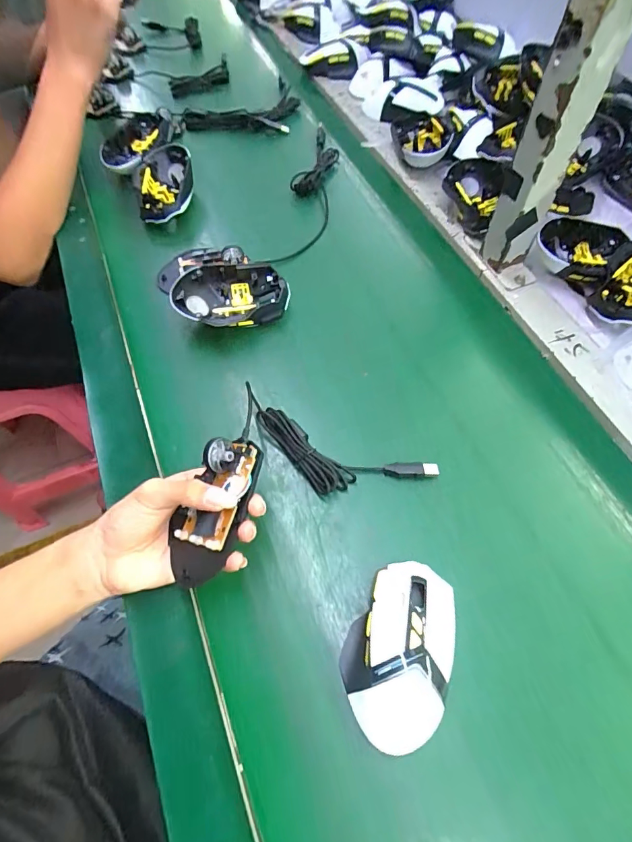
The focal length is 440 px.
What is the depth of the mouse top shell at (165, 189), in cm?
56.5
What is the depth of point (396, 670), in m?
0.29
